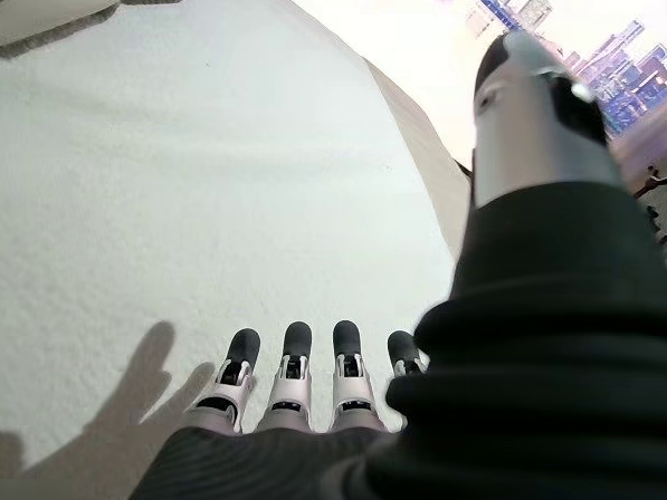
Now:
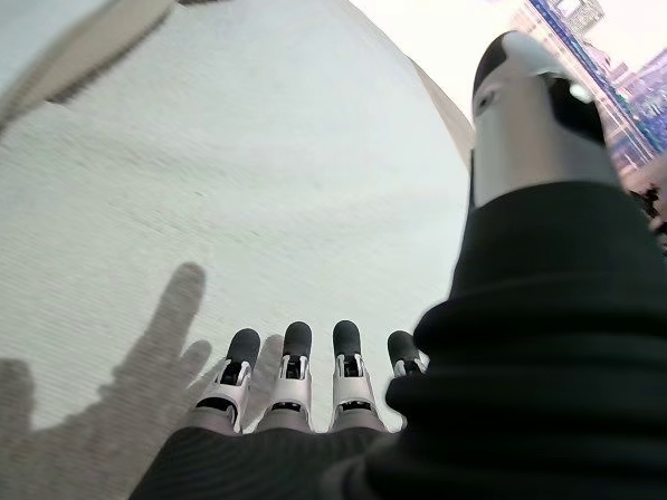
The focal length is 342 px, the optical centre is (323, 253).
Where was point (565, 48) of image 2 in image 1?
hidden
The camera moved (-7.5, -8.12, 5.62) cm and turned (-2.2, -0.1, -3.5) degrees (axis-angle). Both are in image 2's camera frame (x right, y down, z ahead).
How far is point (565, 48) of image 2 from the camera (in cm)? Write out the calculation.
In image 1: hidden, so can't triangulate
Depth ≈ 137.2 cm
